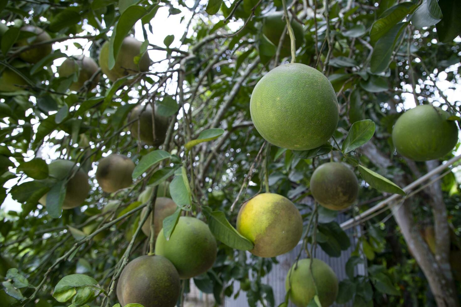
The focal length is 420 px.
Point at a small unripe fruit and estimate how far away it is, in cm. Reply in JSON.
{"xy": [114, 172], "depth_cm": 109.1}
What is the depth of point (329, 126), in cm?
63.2
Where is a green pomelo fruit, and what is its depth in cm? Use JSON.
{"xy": [295, 107], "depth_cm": 61.8}
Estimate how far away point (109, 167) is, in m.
1.093
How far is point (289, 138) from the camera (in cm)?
63.0
